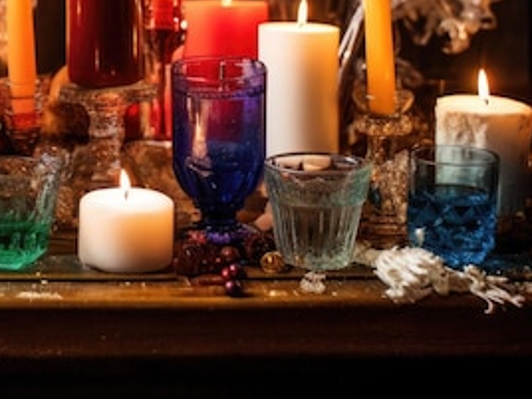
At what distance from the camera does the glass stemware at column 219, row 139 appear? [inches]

Its depth is about 56.8 inches.

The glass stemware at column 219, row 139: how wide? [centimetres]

Somewhere near 5.7 centimetres.

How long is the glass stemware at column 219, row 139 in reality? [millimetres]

Looks like 118 millimetres.

